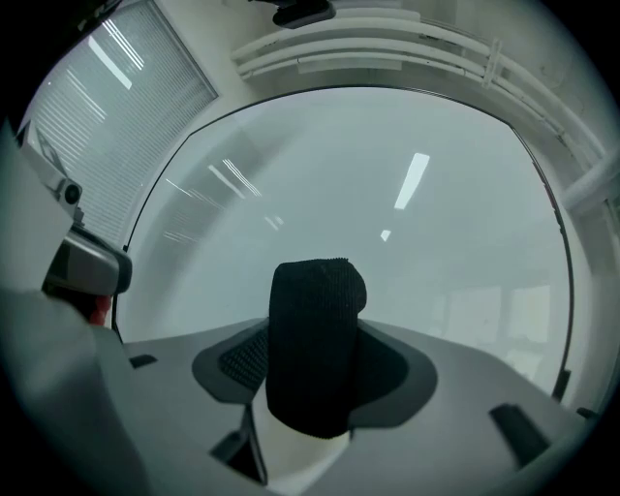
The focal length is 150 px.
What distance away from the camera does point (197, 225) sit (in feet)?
0.747

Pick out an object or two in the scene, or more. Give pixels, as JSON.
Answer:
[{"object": "eraser", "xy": [315, 359]}]
